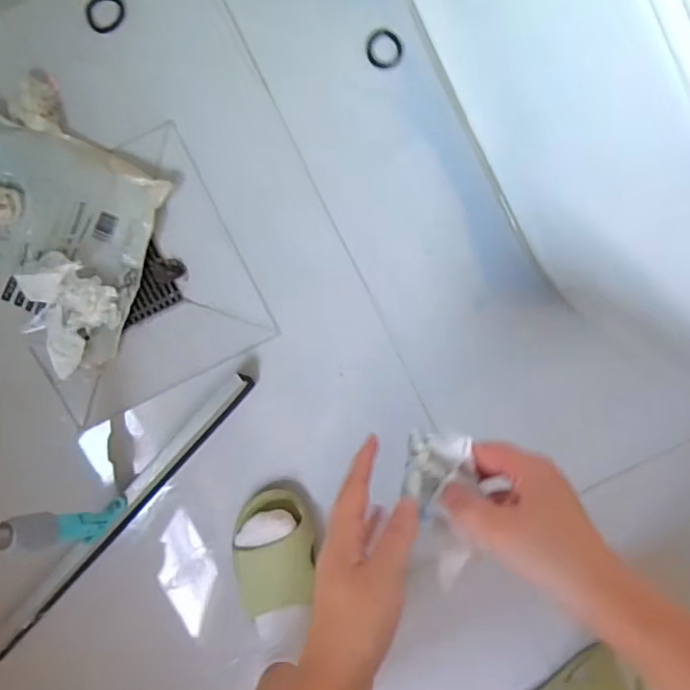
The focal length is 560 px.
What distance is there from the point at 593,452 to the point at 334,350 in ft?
1.11

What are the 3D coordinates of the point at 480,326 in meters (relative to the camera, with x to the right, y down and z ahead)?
(0.163, -0.022, 0.671)

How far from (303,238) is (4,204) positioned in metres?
0.32

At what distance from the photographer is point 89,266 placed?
618 millimetres

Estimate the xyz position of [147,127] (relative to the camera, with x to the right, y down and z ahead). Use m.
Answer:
(-0.222, -0.244, 0.625)

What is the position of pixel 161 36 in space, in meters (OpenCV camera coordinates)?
(-0.201, -0.338, 0.608)

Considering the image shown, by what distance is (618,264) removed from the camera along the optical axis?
62.7cm

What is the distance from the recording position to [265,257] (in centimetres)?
64.9

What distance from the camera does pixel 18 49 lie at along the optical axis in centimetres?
59.6

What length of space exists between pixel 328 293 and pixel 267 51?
27.5 centimetres

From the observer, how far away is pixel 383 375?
68.1 cm

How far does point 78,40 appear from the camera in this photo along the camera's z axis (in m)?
0.60

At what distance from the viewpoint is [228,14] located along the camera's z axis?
1.973ft

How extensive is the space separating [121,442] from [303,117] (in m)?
0.52

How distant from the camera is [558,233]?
2.084 feet

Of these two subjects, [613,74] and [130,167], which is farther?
[130,167]

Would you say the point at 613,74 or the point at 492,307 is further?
the point at 492,307

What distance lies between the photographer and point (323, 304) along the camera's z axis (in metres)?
0.67

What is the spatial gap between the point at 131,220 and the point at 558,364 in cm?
52.2

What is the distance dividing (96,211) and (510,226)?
469mm
